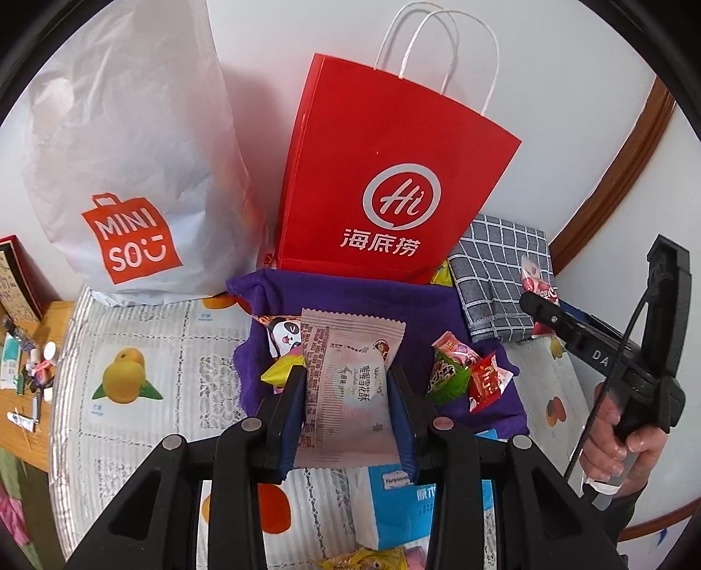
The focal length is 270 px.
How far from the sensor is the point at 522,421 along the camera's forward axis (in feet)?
0.894

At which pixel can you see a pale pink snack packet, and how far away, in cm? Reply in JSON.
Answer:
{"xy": [351, 377], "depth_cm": 10.8}

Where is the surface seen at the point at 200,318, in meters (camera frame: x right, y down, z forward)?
(-0.166, 0.016, 0.278)

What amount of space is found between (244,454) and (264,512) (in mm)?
193

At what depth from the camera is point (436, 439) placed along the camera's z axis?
0.228 feet

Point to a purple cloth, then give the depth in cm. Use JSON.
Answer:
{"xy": [386, 298], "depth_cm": 35.6}

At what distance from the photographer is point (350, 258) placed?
0.322 m

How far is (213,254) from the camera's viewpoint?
0.235 m

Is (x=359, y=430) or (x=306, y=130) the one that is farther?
(x=306, y=130)

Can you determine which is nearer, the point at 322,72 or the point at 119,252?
the point at 322,72

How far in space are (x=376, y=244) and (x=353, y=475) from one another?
247 millimetres

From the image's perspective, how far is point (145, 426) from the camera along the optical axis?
188 mm

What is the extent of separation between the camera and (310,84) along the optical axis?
167 mm

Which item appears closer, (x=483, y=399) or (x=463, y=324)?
(x=483, y=399)

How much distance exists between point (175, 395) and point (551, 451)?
52.9cm

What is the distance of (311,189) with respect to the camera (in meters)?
0.232

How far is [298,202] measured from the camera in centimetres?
24.2

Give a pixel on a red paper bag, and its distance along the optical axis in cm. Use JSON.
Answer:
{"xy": [394, 176], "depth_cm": 23.2}

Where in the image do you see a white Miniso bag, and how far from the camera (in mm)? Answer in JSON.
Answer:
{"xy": [132, 176], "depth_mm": 130}

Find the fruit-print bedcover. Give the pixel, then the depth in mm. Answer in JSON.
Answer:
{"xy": [132, 351], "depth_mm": 224}

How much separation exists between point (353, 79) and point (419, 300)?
0.290m

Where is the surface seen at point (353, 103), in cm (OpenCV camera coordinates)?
(0.7, -15.7, 16.8)
